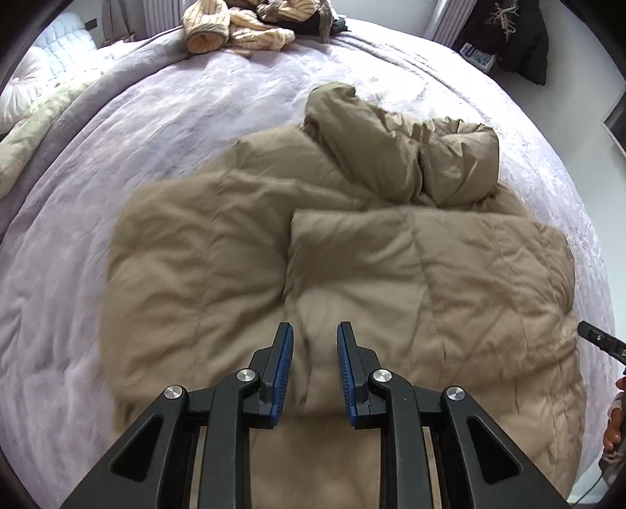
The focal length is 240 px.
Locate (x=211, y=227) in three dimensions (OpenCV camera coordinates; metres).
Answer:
(-0.066, -0.025, 0.143)

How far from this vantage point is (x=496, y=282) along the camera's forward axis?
6.21 inches

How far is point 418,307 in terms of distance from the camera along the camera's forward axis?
0.152 meters

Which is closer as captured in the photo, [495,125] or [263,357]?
[263,357]

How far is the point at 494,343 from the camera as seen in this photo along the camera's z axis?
14.2 cm

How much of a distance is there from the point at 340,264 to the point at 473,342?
0.377 ft

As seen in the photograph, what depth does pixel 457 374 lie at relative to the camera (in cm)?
13.7

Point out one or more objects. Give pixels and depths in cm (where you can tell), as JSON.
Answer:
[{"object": "lavender bed cover", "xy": [117, 164]}, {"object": "dark coat", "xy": [509, 35]}, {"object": "large tan puffer jacket", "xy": [352, 250], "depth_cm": 16.1}]

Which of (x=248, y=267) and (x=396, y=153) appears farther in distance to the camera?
(x=396, y=153)

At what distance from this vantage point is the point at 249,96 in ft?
0.834

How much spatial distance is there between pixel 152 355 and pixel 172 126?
267 millimetres

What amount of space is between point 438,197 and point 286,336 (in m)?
0.183

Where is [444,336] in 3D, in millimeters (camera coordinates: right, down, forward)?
(89, 48, 145)

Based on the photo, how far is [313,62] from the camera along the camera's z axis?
32.3 cm

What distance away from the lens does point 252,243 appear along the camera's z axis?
0.144 m

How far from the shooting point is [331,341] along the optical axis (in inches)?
5.48

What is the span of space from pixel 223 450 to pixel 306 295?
4.22 inches

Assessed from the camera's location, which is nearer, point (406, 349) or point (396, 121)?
point (406, 349)
